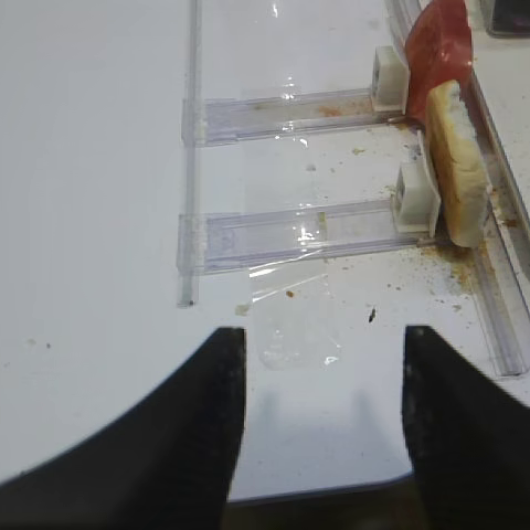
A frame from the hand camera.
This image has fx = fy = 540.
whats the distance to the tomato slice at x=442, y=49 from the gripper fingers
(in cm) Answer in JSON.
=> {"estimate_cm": 26.5}
